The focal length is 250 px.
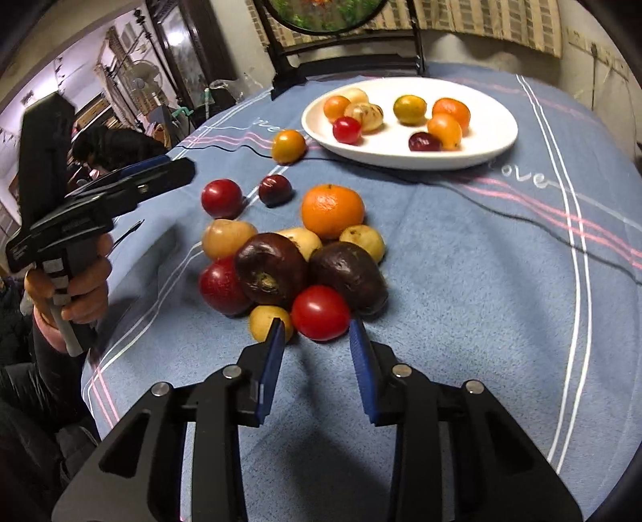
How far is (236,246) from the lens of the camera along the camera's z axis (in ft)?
0.55

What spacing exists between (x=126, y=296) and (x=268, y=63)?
157.3cm

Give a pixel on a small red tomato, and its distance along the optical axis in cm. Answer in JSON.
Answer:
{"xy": [321, 313], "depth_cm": 12.3}

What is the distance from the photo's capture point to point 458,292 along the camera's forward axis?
0.413 ft

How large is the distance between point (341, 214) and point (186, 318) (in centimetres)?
14.1

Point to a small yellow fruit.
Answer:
(267, 321)

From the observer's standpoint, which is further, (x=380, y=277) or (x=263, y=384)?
(x=380, y=277)

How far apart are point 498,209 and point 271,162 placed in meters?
0.25

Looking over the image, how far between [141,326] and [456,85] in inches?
19.25

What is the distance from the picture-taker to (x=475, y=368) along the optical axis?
9.9 cm

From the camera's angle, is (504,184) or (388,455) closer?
(388,455)

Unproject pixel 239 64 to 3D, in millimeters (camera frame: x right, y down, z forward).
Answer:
(-542, -1356, 1224)

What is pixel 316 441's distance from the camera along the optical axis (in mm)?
102

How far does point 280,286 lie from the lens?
0.13m

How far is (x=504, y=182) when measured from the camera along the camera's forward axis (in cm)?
16.3

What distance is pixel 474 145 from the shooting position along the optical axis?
201 millimetres

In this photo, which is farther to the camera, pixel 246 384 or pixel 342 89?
pixel 342 89

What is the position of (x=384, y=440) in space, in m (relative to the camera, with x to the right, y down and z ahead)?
(0.032, 0.086, 0.094)

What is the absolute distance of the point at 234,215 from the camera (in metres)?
0.24
